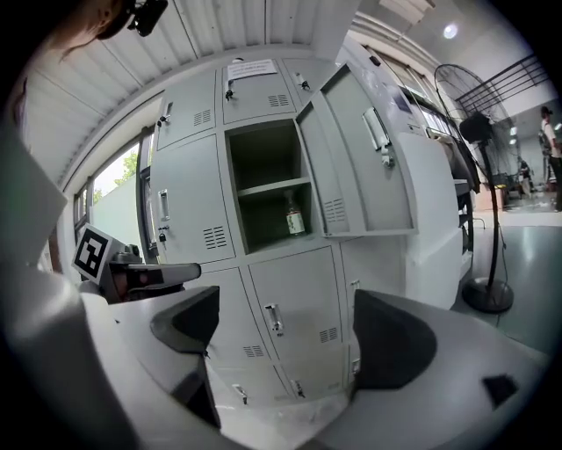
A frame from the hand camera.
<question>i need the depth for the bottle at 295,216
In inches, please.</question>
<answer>Depth: 20.7 in.</answer>
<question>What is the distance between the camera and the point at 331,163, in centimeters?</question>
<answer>It's 33.0 cm away.</answer>
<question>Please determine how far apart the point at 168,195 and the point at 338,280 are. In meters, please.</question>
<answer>The distance is about 0.643 m.</answer>
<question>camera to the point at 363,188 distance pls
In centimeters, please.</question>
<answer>Somewhere near 26.7 cm.</answer>
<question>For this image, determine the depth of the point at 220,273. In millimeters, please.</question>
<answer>Looks like 377 mm.</answer>
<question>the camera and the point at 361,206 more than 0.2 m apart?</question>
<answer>Yes</answer>
